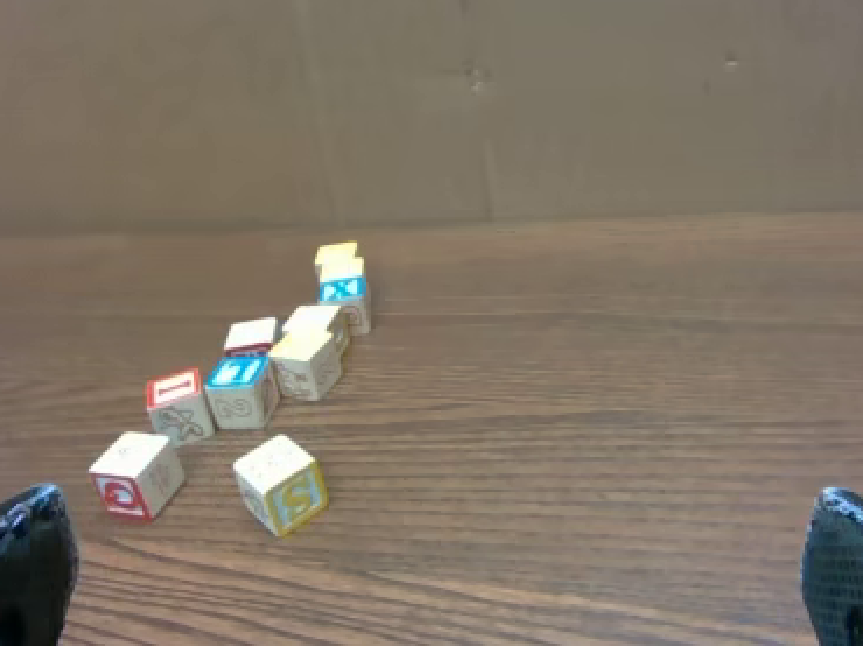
Tell me the width of the white block at column 241, row 390 in the real world. Report lengths in metres. -> 0.039
